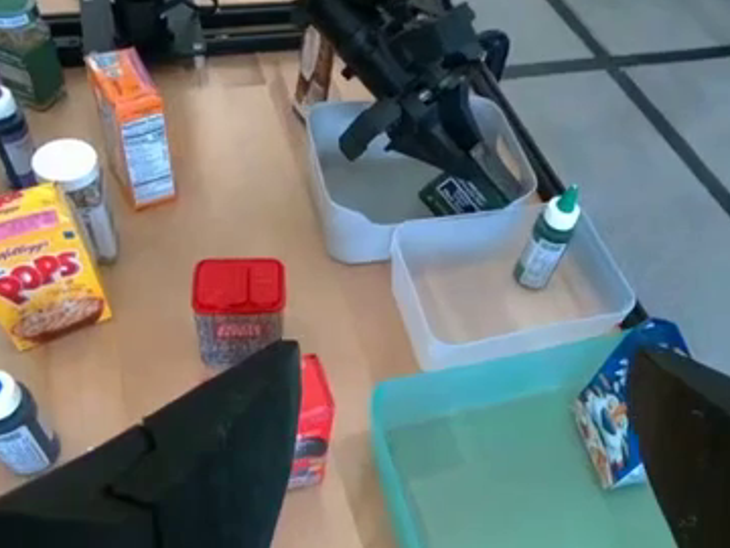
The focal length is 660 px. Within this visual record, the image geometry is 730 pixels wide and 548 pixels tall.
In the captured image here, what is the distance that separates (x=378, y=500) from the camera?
19.14 inches

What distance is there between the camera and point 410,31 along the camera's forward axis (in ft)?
1.756

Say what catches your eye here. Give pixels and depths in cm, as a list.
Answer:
- pepper tin [467, 193]: 60.3 cm

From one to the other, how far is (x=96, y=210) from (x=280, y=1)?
0.439 meters

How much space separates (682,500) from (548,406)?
0.476 meters

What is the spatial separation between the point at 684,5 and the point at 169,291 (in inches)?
113.17

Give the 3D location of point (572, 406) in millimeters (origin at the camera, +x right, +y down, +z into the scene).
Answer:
(171, 109, 533)

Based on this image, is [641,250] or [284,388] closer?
[284,388]

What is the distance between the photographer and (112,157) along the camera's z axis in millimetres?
616

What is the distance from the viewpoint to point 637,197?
6.408ft

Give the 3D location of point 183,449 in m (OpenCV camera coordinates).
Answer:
(-0.019, 0.018, 0.070)

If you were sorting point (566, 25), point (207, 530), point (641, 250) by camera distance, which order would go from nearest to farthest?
point (207, 530) → point (641, 250) → point (566, 25)

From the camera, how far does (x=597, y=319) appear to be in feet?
1.825

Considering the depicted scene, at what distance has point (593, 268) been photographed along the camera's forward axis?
59.8 centimetres

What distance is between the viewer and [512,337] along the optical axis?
0.525m

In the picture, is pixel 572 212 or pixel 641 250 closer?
pixel 572 212

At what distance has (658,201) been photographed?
6.403ft

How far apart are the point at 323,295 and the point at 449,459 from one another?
0.179 meters
